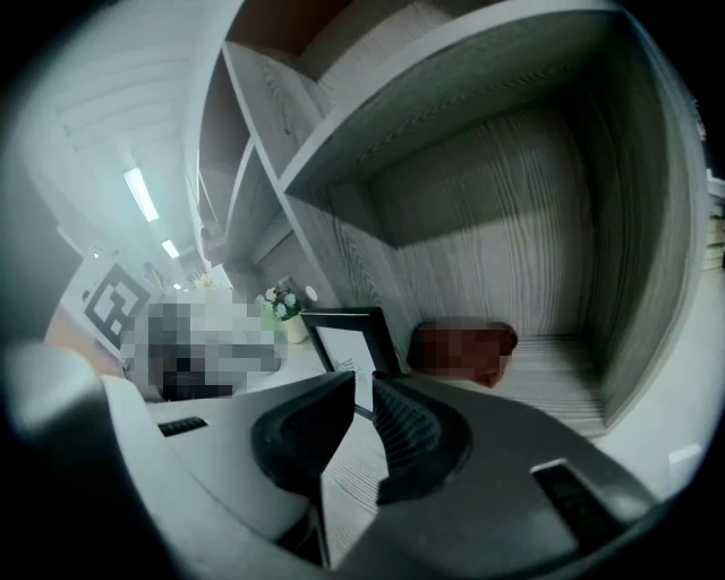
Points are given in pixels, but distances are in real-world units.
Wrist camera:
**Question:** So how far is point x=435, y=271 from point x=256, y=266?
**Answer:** Approx. 27.0 inches

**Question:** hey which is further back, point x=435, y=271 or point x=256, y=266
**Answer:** Point x=256, y=266

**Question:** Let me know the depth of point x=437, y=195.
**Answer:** Approx. 7.0 inches

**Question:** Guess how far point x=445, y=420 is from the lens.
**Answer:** Approx. 1.9 inches

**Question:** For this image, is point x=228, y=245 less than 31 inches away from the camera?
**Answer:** Yep

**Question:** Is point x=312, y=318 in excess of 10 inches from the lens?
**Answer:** Nope

